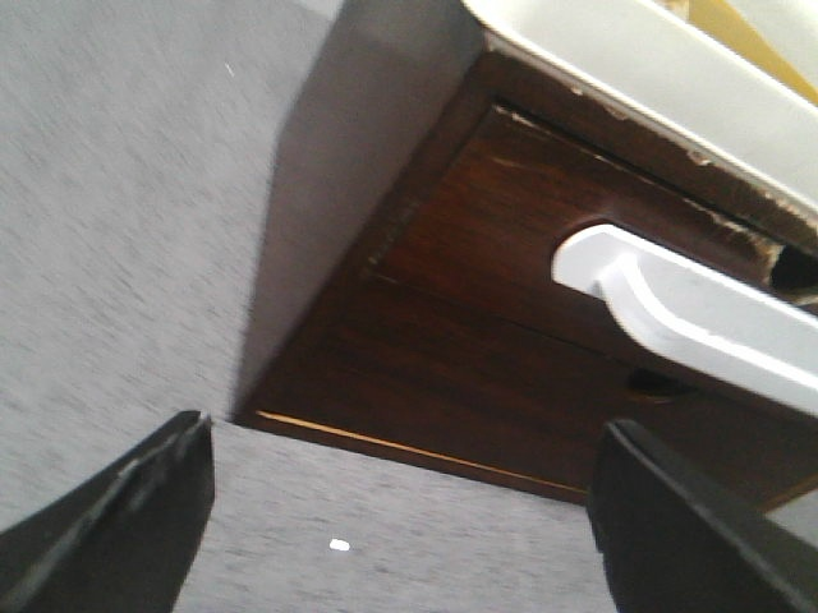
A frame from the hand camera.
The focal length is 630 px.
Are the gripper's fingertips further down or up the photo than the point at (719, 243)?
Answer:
down
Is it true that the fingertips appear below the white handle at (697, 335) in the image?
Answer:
yes
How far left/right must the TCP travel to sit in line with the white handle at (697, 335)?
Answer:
105 mm right
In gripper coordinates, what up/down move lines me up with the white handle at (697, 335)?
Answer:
26 mm down
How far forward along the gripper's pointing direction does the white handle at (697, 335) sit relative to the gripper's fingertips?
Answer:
approximately 108 mm
